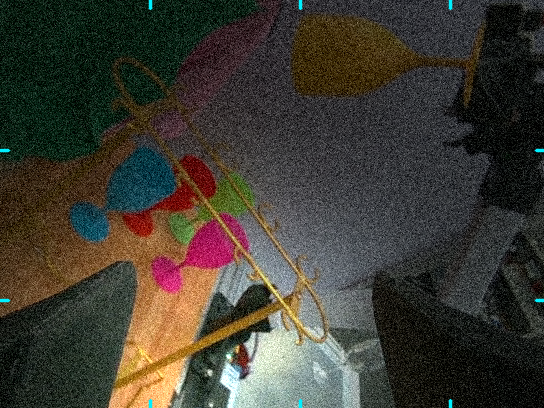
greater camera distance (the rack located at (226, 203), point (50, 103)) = the rack located at (226, 203)
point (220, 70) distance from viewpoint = 67 centimetres
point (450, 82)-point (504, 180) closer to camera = point (504, 180)
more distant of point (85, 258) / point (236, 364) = point (236, 364)
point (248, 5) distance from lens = 58 centimetres
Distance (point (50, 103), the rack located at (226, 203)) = 34 centimetres
